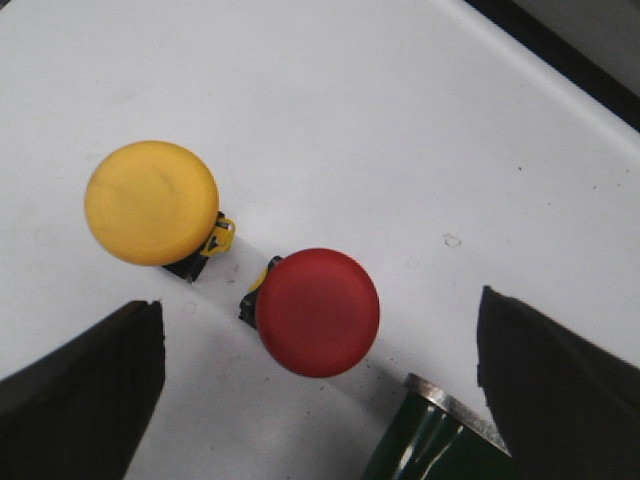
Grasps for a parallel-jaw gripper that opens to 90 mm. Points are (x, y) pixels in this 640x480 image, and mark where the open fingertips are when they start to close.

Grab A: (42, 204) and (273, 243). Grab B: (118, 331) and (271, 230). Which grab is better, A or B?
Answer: A

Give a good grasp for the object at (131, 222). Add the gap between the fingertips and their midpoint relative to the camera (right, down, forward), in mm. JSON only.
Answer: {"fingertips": [[80, 264], [239, 178]], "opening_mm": 62, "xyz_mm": [-56, 1, 176]}

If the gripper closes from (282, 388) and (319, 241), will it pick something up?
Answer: Yes

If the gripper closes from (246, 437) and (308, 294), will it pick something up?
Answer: No

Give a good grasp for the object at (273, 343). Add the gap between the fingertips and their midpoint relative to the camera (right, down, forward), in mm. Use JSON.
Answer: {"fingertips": [[290, 230], [319, 400]], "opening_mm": 62, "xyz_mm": [-6, 34, 178]}

